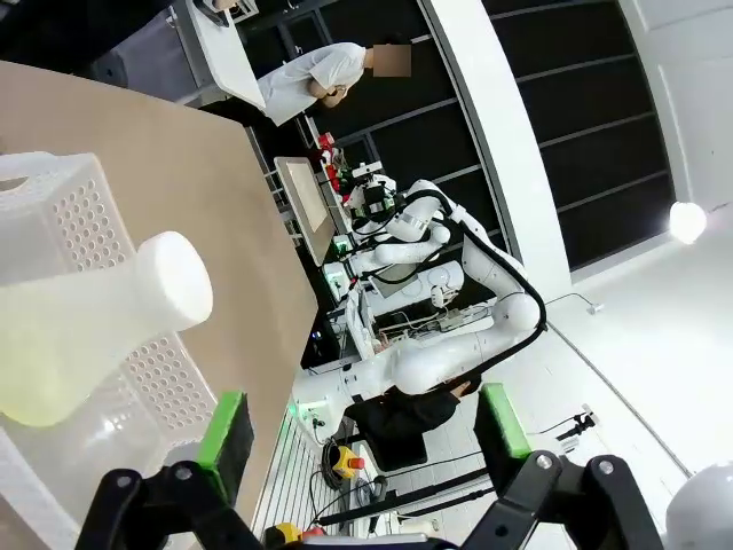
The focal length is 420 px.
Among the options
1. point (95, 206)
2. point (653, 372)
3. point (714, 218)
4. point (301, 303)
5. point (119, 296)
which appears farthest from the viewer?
point (714, 218)

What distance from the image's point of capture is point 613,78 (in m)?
4.24

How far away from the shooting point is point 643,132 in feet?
14.85

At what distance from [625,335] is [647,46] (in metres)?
3.85

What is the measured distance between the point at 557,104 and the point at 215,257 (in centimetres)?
493.6

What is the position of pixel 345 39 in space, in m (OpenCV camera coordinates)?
(-0.227, -2.812, 4.235)

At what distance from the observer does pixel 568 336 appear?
4.35 metres

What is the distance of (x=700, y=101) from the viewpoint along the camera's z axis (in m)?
3.60

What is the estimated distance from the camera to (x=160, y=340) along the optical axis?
34.3cm

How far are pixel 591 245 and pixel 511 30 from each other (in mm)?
2967

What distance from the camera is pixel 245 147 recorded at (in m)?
1.06

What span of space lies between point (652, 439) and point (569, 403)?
92.6cm

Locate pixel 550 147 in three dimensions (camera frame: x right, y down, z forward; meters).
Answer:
(2.242, -1.633, 4.489)

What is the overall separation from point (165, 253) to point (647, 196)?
20.787 feet

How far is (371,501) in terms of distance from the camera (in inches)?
47.82

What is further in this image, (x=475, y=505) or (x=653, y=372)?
(x=653, y=372)

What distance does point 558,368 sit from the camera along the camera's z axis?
3974mm

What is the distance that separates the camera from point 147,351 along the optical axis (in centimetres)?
34.3

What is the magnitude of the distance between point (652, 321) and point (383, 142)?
3.70 metres

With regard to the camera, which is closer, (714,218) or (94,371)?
(94,371)

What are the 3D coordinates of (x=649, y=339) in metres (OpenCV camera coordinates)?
(3.093, 0.622, 3.725)

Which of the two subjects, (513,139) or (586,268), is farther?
(586,268)

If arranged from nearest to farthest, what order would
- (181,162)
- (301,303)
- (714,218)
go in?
(181,162) < (301,303) < (714,218)
